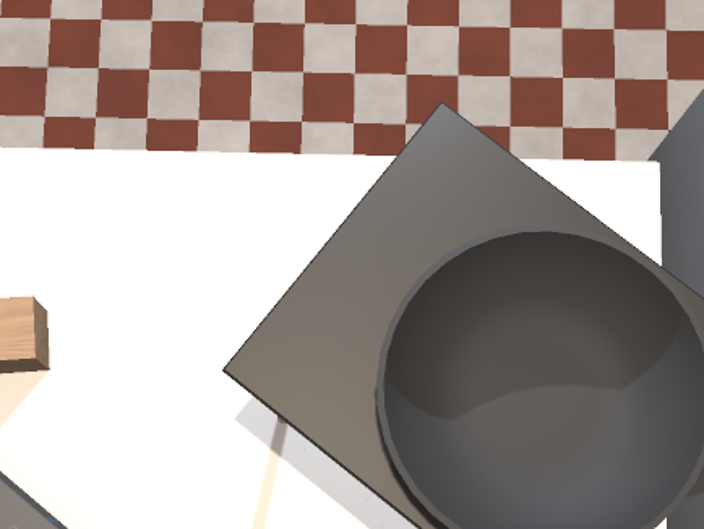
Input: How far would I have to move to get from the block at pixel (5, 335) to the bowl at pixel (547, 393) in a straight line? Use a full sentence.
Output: The block at pixel (5, 335) and the bowl at pixel (547, 393) are 0.328 m apart.
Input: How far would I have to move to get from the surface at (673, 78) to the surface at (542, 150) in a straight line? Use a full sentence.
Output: The surface at (673, 78) and the surface at (542, 150) are 0.159 m apart.
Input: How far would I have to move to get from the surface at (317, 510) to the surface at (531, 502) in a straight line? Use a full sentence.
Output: The surface at (317, 510) and the surface at (531, 502) are 0.245 m apart.
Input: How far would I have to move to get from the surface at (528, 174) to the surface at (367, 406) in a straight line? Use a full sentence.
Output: The surface at (528, 174) and the surface at (367, 406) are 0.130 m apart.
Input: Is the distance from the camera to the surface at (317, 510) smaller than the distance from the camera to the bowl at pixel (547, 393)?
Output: No
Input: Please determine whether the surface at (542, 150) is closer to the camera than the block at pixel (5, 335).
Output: No
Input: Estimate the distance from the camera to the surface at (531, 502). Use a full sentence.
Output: The distance from the camera to the surface at (531, 502) comes out to 0.707 m.
